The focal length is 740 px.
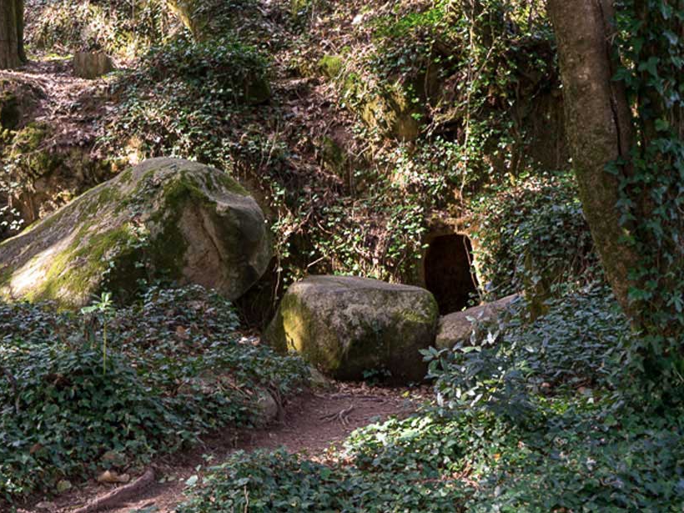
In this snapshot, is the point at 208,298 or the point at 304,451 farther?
the point at 208,298

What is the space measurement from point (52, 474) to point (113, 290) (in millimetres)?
3810

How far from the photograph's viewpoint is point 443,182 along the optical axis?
10.8 meters

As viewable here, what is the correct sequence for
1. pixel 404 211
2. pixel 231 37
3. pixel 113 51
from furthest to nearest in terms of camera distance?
1. pixel 113 51
2. pixel 231 37
3. pixel 404 211

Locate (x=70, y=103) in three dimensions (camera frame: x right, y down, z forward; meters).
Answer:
(-4.48, -2.53, 12.17)

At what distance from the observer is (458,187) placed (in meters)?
10.8

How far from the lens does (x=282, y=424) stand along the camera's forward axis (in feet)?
20.6

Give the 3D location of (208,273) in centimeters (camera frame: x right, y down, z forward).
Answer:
(-157, 20, 867)

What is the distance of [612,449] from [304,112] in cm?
881

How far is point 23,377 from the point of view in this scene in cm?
524

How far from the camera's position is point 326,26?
43.3ft

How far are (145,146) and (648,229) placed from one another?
335 inches

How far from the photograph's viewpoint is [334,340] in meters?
8.12

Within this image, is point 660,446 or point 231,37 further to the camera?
point 231,37

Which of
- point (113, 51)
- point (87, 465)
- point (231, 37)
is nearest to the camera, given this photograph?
point (87, 465)

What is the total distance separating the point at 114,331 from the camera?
7.01 meters

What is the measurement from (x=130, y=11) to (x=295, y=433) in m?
13.2

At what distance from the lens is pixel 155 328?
7411mm

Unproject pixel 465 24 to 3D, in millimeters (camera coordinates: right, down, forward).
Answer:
(1818, -3427, 10905)

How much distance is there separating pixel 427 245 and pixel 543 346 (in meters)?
4.85

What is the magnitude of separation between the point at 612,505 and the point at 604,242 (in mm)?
1585

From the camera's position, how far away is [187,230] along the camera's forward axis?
28.2ft

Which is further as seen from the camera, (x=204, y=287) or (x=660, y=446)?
(x=204, y=287)
